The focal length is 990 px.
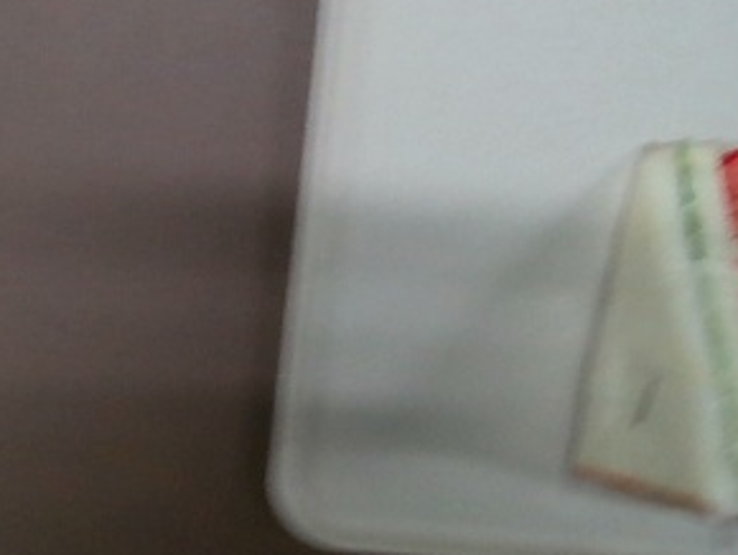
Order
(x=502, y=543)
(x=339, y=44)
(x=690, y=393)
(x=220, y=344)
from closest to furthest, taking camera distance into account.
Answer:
(x=690, y=393), (x=339, y=44), (x=220, y=344), (x=502, y=543)

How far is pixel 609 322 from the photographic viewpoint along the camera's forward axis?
417 mm

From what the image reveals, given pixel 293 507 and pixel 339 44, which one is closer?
pixel 339 44

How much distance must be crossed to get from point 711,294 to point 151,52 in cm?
22.1

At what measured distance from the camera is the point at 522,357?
42.0cm

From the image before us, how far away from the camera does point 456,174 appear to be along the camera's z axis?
1.306ft

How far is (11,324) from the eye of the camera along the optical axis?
39.7 centimetres

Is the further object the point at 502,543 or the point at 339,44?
the point at 502,543

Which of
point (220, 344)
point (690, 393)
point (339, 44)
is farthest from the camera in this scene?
point (220, 344)

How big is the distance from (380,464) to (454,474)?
32 mm

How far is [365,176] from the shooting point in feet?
1.294

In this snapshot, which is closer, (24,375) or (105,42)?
(105,42)

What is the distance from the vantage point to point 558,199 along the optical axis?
40.5 centimetres

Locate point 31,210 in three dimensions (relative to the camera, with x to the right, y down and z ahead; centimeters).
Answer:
(-13.7, -2.8, 38.6)

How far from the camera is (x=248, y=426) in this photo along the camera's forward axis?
0.418 metres

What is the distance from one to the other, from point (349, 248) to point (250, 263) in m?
0.040

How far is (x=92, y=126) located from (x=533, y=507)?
0.245 metres

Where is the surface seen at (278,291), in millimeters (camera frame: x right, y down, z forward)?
(-38, 6, 404)

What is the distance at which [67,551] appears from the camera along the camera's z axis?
1.396 ft

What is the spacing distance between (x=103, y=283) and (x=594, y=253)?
198 millimetres

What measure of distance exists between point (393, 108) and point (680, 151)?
0.110 metres

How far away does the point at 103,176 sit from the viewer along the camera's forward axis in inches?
15.18

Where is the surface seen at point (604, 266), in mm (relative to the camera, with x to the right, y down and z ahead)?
(91, -4, 414)
